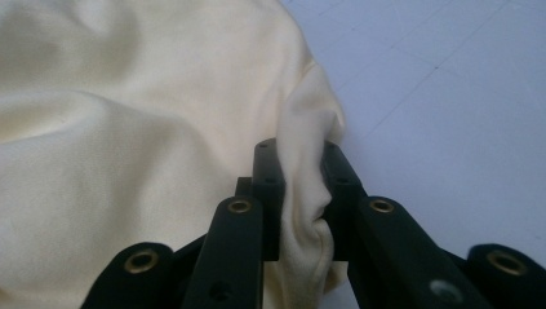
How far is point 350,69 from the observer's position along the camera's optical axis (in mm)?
171

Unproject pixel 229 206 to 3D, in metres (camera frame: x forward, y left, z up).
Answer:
(0.074, 0.012, -0.014)

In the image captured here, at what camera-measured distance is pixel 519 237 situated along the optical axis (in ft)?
0.362

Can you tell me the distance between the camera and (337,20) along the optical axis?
202 mm

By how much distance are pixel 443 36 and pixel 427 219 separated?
13.5 centimetres

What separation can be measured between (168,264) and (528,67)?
0.216 metres

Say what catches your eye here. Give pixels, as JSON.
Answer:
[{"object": "cream-yellow knitted garment", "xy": [127, 160]}]

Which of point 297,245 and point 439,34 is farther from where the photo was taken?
point 439,34

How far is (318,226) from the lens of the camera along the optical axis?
78 mm

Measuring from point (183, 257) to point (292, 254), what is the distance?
3.0 cm

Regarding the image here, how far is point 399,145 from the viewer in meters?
0.137

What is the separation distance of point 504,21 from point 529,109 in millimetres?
85

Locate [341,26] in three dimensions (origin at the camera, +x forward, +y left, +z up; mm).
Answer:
(197, -48, 90)

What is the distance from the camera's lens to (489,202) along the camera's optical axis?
119mm

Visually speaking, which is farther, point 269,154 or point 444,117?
point 444,117

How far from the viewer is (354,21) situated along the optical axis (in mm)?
201

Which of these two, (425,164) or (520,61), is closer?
(425,164)

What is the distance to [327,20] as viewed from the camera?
7.99 inches
